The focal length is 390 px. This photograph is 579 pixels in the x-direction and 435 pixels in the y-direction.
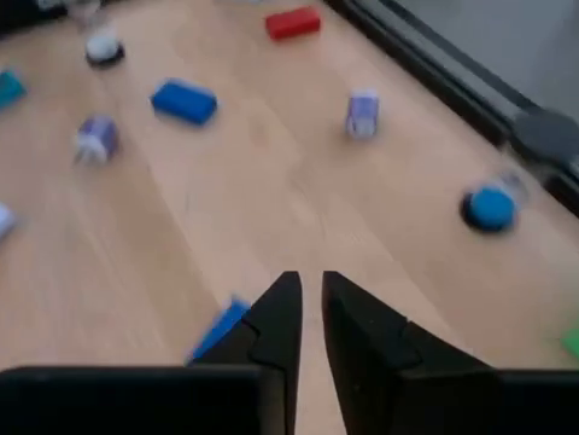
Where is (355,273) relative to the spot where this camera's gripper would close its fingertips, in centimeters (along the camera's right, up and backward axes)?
(4.7, -2.6, -20.6)

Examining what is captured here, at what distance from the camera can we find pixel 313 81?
43.4cm

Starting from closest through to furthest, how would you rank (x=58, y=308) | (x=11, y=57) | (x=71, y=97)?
(x=58, y=308) → (x=71, y=97) → (x=11, y=57)

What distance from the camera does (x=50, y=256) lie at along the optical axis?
0.321 meters

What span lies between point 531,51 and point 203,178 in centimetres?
164.3

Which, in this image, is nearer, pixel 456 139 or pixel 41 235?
pixel 41 235

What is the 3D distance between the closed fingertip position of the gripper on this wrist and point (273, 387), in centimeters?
7.0

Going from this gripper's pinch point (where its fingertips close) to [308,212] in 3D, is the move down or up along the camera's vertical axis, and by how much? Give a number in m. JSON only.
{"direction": "up", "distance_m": 0.024}

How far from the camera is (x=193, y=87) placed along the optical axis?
431 mm

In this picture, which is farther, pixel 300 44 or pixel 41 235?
pixel 300 44

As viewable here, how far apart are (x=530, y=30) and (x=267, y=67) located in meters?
1.523

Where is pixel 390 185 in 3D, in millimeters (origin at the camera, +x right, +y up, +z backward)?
(91, 29, -361)

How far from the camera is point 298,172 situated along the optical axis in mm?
369

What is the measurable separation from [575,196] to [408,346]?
0.353m

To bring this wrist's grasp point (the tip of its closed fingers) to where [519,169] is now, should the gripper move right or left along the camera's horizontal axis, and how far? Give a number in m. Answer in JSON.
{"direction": "right", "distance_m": 0.150}

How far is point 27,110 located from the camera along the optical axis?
16.26 inches

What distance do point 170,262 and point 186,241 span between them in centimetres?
2.3

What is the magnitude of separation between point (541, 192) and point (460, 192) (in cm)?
7.1

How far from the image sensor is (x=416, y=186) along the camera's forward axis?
14.19 inches

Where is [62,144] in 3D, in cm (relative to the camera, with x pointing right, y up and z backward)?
(-23.3, 7.5, -38.7)

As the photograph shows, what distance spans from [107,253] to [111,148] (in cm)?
11.4

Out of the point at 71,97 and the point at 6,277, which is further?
the point at 71,97

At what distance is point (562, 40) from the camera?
1.432 meters

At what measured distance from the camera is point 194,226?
1.107 feet

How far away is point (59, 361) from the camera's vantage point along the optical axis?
277 millimetres

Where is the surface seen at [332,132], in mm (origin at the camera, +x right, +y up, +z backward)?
(43, 86, -395)

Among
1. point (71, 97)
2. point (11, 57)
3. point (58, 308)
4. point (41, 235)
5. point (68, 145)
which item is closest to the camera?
point (58, 308)
